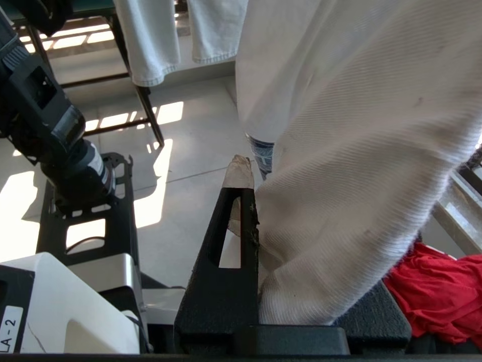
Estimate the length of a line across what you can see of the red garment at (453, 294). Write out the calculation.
True span ≈ 16.2 cm
Edges: (443, 341), (463, 256)
Span in pixels = √((463 - 443)² + (341 - 256)²) = 87 px
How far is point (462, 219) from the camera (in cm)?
77.4
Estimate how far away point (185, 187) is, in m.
1.144
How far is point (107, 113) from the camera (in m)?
1.381
